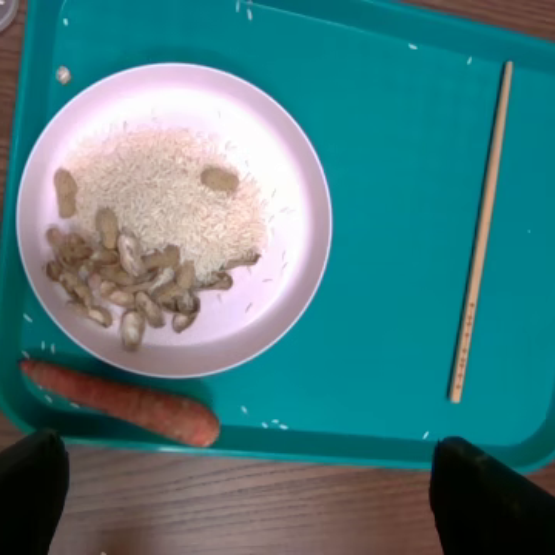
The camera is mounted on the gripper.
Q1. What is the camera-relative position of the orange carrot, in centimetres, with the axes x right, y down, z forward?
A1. [-5.0, 8.2, 30.2]

